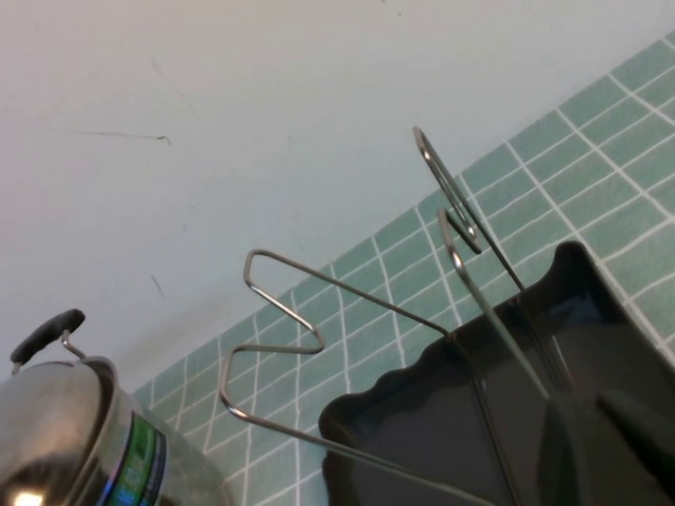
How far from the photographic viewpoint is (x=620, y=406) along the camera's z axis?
0.11 metres

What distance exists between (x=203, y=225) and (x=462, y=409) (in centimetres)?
32.8

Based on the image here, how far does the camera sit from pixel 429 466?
387mm

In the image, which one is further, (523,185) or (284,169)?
(284,169)

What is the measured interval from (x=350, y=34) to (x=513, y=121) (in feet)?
0.54

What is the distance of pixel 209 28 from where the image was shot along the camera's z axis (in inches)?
20.37

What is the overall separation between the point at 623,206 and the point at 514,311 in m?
0.11

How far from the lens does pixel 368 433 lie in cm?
43.5

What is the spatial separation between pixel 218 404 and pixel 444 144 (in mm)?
315

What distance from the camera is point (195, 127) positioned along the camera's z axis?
22.17 inches

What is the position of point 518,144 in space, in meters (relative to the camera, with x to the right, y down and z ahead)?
(0.158, -0.106, 0.556)

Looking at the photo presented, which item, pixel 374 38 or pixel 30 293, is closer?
pixel 374 38

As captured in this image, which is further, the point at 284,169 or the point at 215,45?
the point at 284,169

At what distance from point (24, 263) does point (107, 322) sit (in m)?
0.10

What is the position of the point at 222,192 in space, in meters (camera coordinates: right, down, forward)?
(-0.106, -0.070, 0.601)

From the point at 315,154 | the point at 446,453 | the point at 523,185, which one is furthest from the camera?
the point at 315,154

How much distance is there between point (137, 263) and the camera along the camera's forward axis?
0.64 metres

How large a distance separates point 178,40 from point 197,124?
0.236ft

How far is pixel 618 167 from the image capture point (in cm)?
46.4

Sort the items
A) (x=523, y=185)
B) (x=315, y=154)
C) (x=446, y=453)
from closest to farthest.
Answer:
(x=446, y=453) → (x=523, y=185) → (x=315, y=154)

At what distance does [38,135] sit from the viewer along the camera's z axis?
554mm

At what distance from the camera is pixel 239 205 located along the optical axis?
0.61 metres

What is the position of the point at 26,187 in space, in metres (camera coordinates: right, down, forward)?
(-0.278, -0.072, 0.581)
